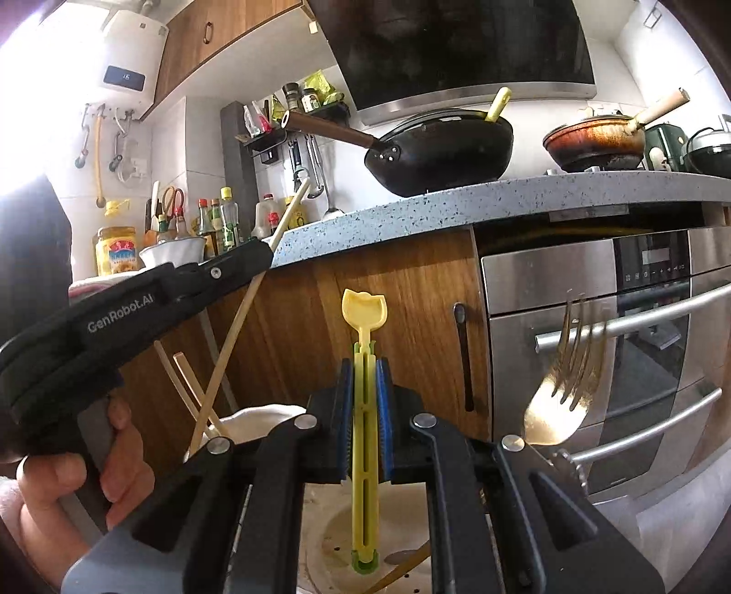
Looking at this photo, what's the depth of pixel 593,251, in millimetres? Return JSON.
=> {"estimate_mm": 268}
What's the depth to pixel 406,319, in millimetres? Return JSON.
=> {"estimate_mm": 363}
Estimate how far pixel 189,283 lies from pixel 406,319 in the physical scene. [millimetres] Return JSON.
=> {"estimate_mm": 297}
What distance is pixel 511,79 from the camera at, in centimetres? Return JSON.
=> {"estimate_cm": 60.4}
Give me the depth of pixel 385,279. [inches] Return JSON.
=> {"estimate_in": 14.2}
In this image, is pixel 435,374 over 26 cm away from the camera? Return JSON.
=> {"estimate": true}
